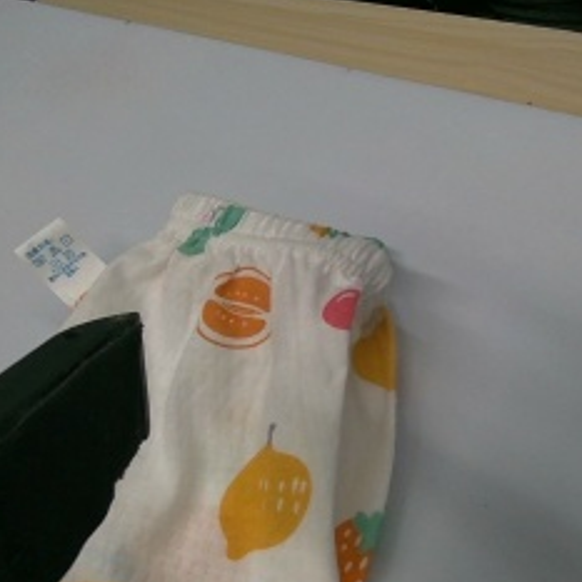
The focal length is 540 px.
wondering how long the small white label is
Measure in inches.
1.2 inches
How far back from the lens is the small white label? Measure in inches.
8.4 inches
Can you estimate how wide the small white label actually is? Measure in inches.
0.7 inches
